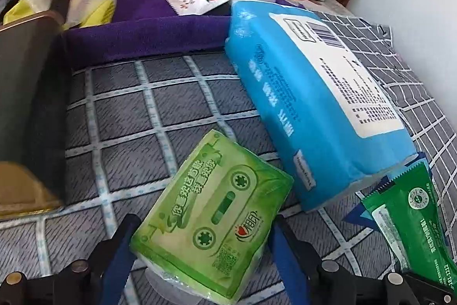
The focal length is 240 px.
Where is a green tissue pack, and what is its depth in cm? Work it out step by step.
Location: (214, 223)
Edge pixels: (160, 195), (262, 258)
Span in pixels = sqrt((262 - 160)^2 + (258 - 195)^2) = 120 px
Real span ≈ 5.6 cm
Depth = focal length * real span / span in pixels = 240 * 5.6 / 120 = 11.2 cm
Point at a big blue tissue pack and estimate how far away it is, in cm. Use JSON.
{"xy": [313, 120], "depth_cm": 11.4}
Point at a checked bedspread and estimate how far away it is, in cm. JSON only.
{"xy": [145, 120], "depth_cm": 15.6}
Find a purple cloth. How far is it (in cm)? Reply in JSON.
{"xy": [145, 22], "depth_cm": 15.8}
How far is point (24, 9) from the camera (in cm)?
14.5
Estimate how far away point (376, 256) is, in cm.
12.8
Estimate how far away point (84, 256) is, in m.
0.11
